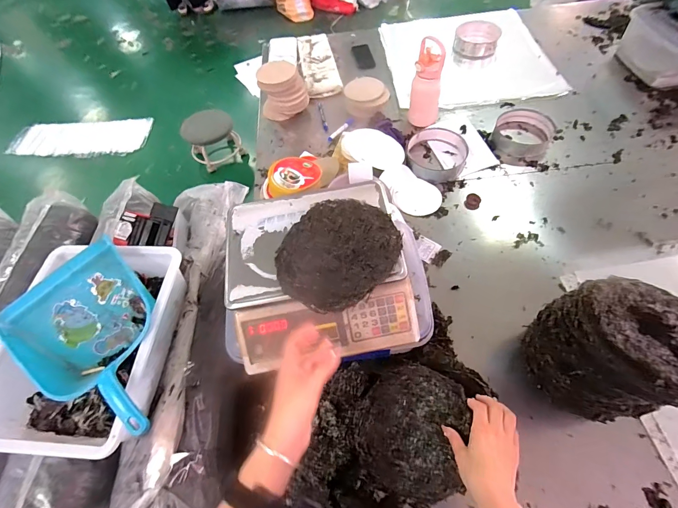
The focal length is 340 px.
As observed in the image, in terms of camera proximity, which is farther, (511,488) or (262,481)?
(511,488)

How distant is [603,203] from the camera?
97.3 centimetres

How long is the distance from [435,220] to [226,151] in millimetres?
1497

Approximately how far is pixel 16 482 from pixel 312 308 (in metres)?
0.573

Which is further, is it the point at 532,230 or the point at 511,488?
the point at 532,230

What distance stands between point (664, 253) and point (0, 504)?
1489 millimetres

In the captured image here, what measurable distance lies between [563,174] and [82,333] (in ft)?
4.198

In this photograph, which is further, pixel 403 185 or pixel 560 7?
pixel 560 7

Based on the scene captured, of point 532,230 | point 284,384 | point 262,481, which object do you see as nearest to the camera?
point 262,481

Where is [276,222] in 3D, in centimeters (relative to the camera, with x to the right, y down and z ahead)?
(-11.9, -6.0, 65.0)

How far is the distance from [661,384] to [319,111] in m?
1.177

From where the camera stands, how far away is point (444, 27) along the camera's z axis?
1.432m

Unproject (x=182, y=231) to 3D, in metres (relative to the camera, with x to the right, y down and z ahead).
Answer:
(-0.355, -0.051, 0.770)

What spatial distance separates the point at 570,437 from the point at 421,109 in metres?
0.975

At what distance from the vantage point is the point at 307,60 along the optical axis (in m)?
1.388

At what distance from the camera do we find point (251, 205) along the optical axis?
0.681 m

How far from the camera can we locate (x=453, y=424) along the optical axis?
55.7 centimetres

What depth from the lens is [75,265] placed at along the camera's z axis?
1.992ft

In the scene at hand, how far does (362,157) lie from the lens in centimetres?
101.6

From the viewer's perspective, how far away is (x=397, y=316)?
1.989ft

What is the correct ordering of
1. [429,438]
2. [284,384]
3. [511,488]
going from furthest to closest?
[429,438]
[511,488]
[284,384]

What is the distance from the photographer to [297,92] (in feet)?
3.834

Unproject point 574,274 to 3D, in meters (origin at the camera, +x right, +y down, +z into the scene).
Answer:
(0.602, 0.052, 0.866)
